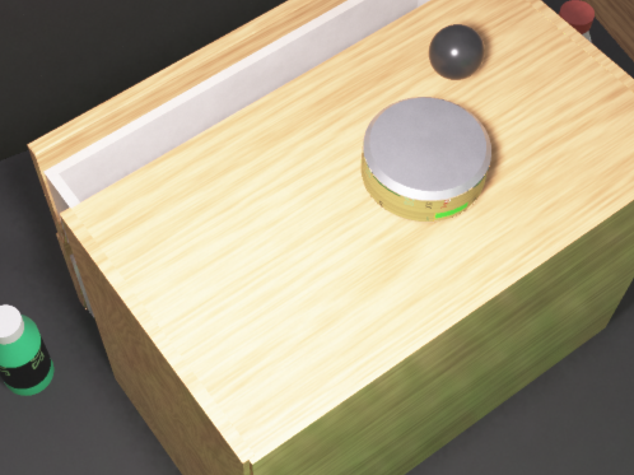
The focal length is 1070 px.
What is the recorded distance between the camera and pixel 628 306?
39.78 inches

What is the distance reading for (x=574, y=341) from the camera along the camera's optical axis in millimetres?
960

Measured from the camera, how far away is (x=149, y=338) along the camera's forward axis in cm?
67.8

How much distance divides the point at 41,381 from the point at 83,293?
0.09m

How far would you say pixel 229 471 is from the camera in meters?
0.69

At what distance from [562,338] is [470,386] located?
0.400 ft

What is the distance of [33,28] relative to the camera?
1.19m

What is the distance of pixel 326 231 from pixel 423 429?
0.697 ft

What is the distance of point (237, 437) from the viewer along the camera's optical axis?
0.64 m

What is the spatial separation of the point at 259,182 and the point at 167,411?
18.8 centimetres

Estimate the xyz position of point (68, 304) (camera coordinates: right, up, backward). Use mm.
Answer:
(-235, -64, -996)

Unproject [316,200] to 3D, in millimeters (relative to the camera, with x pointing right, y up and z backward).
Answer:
(-1, 25, -732)

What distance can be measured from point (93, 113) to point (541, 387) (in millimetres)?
466

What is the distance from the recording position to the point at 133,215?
0.72 metres

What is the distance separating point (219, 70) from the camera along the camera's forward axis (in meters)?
0.83

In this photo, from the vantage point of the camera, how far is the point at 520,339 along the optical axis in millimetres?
825

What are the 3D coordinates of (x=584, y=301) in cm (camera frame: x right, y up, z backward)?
(21.3, -5.1, -86.8)
